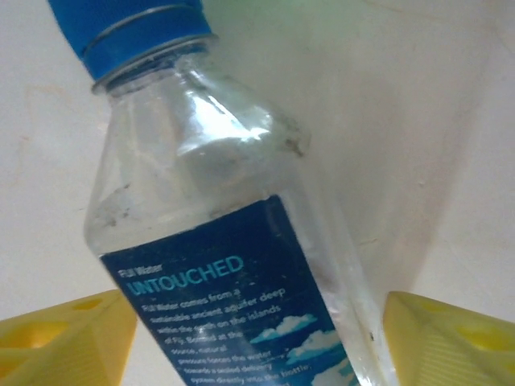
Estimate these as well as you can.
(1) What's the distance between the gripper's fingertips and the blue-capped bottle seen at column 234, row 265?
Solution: 1.4 in.
